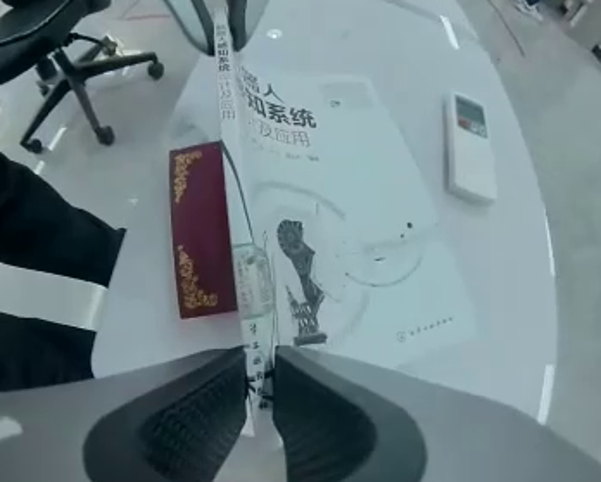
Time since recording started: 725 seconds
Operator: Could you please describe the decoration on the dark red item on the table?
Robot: It has ornate gold scrollwork in its corners.
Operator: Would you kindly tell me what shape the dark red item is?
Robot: It is a long, narrow rectangle.
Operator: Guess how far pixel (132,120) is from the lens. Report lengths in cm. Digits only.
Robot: 77
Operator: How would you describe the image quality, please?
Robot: Slightly blurry, with washed-out colours
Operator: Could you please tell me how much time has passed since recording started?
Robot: 725 seconds have passed since recording started.
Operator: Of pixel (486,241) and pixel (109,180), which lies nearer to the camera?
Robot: pixel (486,241)
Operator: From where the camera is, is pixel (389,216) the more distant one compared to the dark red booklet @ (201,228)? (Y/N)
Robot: Y.
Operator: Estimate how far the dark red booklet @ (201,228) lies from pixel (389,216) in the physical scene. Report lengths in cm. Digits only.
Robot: 18
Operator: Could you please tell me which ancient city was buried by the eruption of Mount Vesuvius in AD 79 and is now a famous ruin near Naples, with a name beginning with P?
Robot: Pompeii
